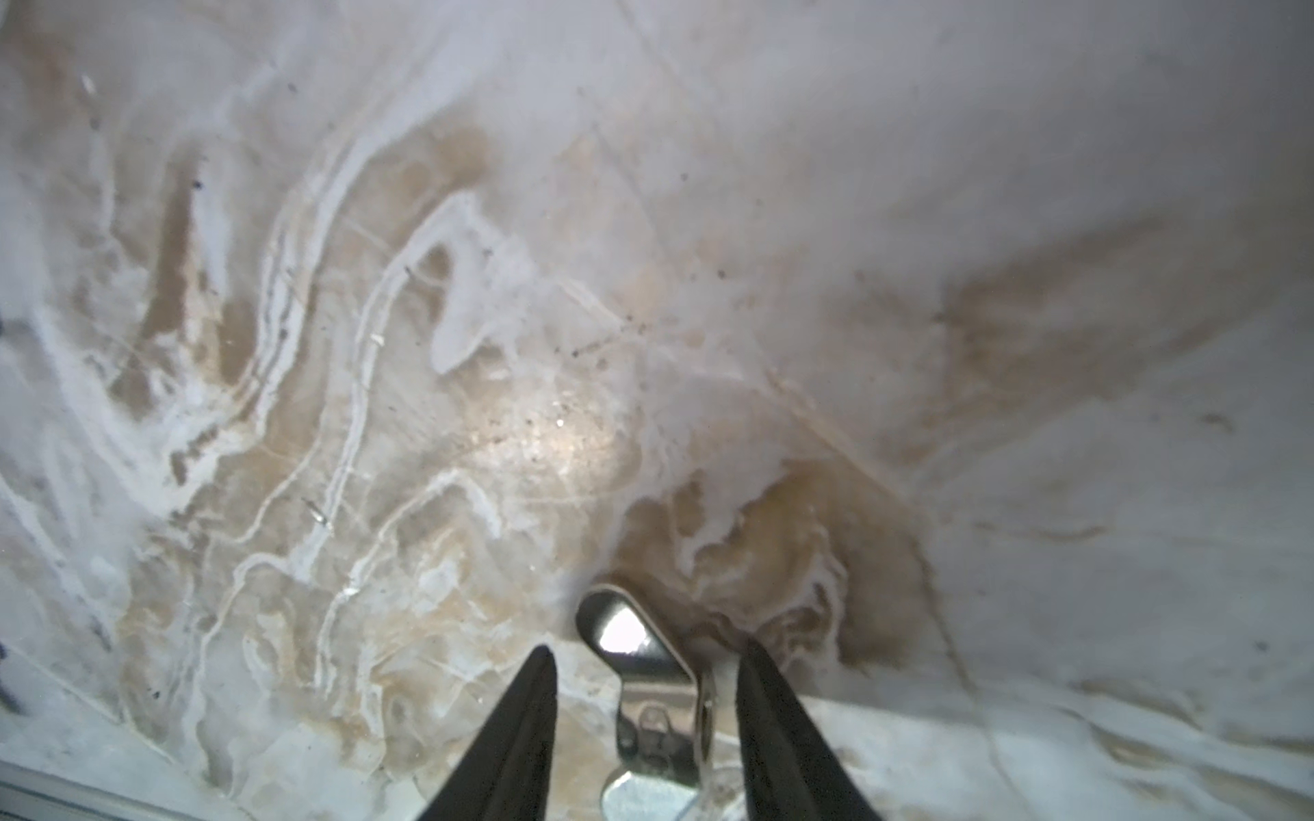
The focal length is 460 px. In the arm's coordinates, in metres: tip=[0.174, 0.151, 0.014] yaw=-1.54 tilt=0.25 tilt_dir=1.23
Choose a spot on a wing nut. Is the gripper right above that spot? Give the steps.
Wing nut: at (654, 718)
Spot straight below the gripper: (649, 670)
Error right in the picture ≈ 0.003 m
Error up in the picture ≈ -0.005 m
Picture right, in the arm's axes = (cos(yaw), sin(yaw)) = (cos(-1.54), sin(-1.54)) = (0.031, -1.000)
Picture up, in the arm's axes = (-sin(yaw), cos(yaw)) = (1.000, 0.031)
Move = error right · picture right + error up · picture up = 0.003 · (0.031, -1.000) + (-0.005) · (1.000, 0.031) = (-0.005, -0.003) m
New position = tip + move = (0.174, 0.151) + (-0.005, -0.003) = (0.169, 0.148) m
Length of the move = √((-0.005)² + (-0.003)²) = 0.006 m
Lined up (within 0.02 m)? 0.006 < 0.02, so yes
